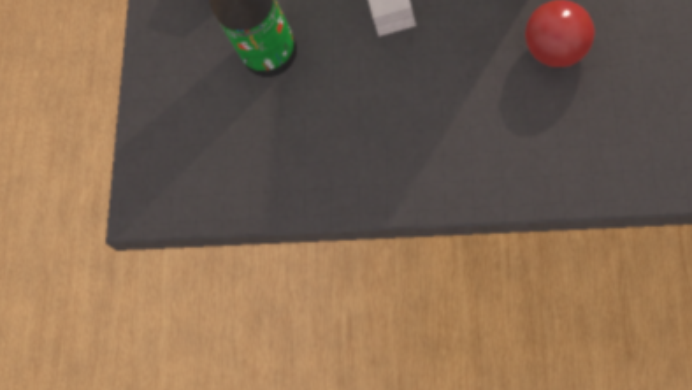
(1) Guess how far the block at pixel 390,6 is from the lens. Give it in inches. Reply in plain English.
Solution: Close to 34.9 inches.
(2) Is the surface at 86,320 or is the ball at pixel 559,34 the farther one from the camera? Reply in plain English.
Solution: I'd go with the surface at 86,320.
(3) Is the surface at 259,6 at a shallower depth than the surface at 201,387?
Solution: Yes.
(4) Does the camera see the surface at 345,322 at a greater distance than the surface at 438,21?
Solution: Yes.
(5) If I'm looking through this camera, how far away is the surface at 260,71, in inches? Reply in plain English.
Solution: About 36.0 inches from the camera.
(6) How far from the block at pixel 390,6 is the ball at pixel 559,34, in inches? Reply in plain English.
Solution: Just about 5.9 inches.
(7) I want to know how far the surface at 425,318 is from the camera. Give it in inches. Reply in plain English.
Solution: It's about 66.3 inches away.
